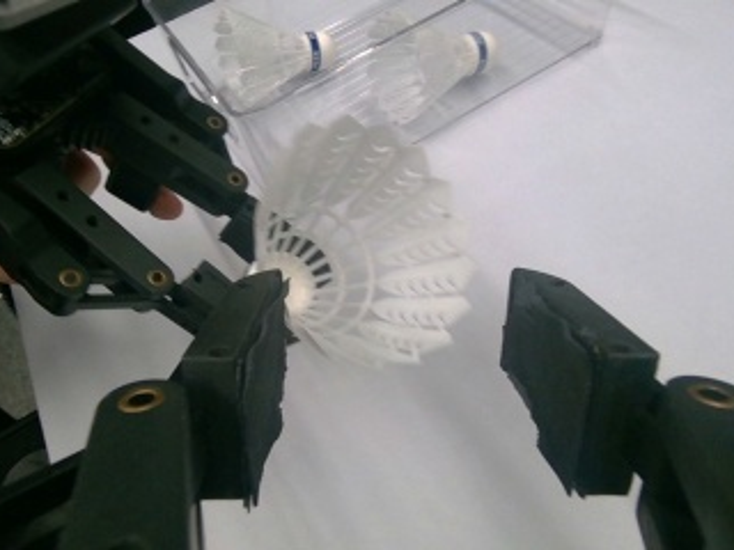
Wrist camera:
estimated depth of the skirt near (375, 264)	155mm
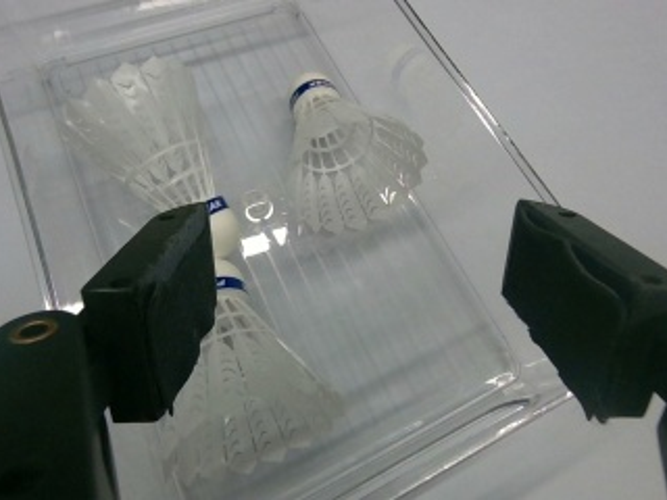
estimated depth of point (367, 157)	229mm
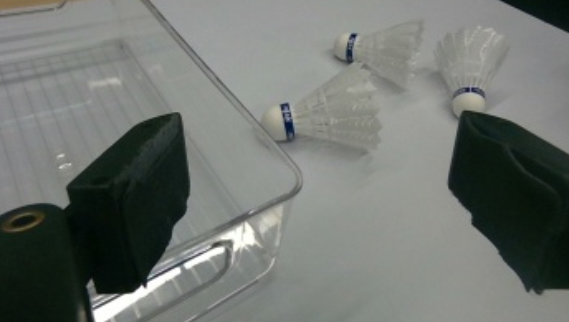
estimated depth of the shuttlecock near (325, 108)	245mm
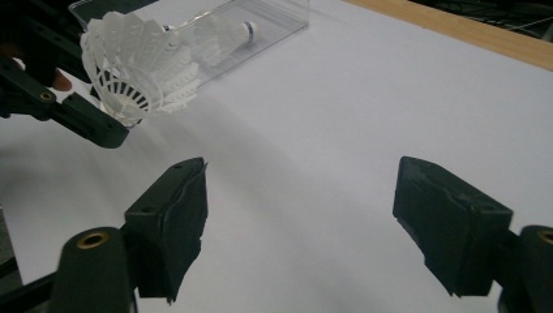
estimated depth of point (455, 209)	70mm
